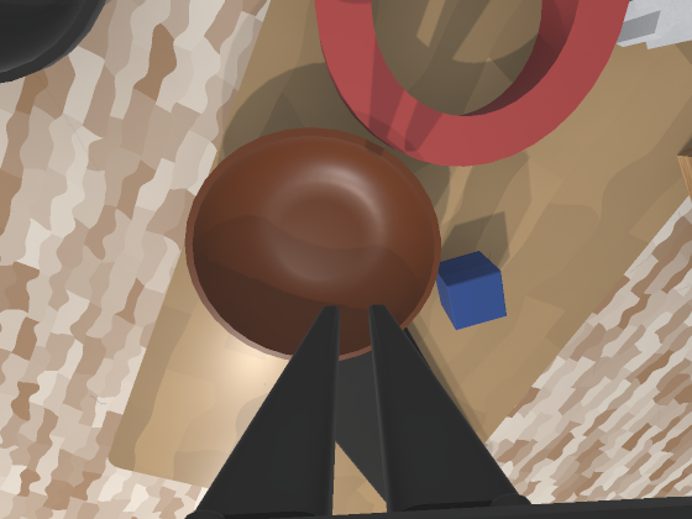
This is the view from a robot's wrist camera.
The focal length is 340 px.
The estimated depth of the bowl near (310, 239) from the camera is 7 in.
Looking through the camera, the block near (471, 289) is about 6 in away.
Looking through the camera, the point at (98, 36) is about 5 in away.
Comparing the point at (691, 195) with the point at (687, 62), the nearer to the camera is the point at (687, 62).
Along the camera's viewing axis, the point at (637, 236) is 7 in out.
